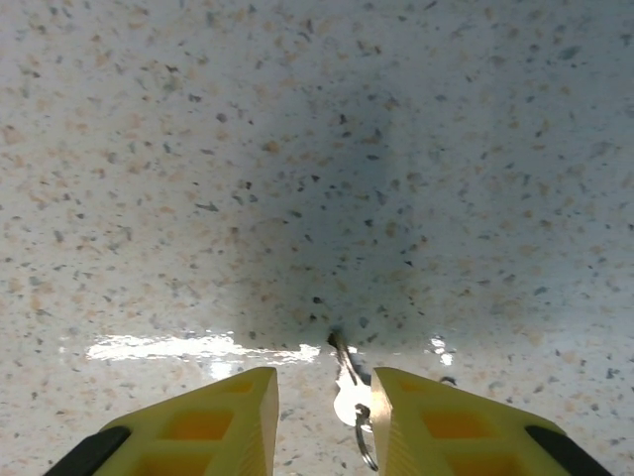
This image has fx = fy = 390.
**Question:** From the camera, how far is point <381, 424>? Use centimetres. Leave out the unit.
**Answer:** 8.1

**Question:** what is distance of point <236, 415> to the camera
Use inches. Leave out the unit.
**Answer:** 2.7

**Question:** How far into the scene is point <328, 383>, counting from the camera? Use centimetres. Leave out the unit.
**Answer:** 11.3

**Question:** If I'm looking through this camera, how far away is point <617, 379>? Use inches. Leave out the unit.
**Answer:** 4.3

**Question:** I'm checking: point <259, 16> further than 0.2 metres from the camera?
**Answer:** no

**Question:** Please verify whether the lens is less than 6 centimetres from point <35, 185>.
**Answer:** no

